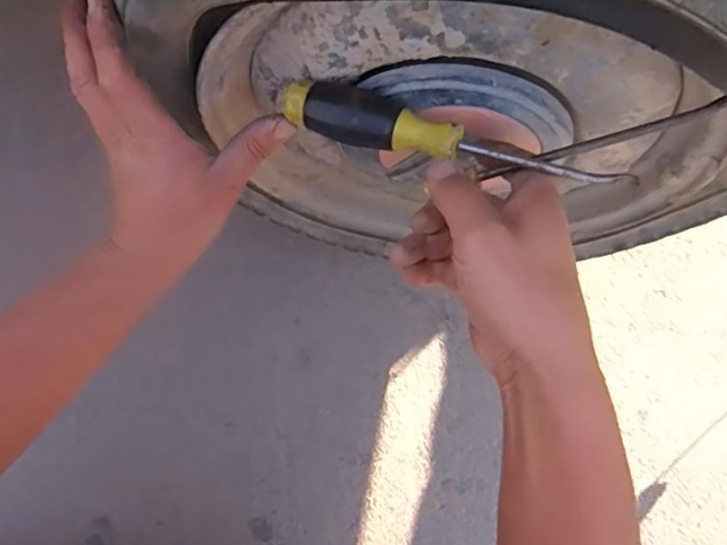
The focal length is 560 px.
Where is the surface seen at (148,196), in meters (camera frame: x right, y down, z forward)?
(-0.121, -0.043, 0.312)

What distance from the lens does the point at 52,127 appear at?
666 mm

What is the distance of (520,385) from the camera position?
0.831 feet

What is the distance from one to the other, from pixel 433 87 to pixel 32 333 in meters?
0.259

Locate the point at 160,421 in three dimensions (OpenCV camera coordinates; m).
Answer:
(-0.215, 0.157, 0.595)

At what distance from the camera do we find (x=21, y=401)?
0.302 metres

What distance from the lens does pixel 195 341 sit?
24.06 inches

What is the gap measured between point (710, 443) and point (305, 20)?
59.6 centimetres

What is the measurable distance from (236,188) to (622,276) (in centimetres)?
48.9

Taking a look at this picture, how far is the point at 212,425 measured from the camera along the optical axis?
595mm

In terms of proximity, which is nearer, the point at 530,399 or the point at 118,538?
the point at 530,399

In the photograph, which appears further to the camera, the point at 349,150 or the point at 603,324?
the point at 603,324

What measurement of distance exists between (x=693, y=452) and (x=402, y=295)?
34.9 cm

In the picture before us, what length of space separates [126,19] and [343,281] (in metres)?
0.393

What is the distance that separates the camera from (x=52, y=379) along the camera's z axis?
31.1 cm

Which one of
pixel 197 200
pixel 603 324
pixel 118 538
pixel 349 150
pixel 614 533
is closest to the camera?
pixel 614 533

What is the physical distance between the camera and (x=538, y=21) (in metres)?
0.266

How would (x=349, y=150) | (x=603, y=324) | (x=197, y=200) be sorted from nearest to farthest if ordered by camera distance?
(x=197, y=200) < (x=349, y=150) < (x=603, y=324)

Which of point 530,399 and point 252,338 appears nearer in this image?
point 530,399

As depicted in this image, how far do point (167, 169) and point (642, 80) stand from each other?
26.3cm

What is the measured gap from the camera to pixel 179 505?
1.896 feet

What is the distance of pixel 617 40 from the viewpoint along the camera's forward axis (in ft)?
0.904

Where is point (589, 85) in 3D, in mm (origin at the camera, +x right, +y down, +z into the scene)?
(123, -102, 301)
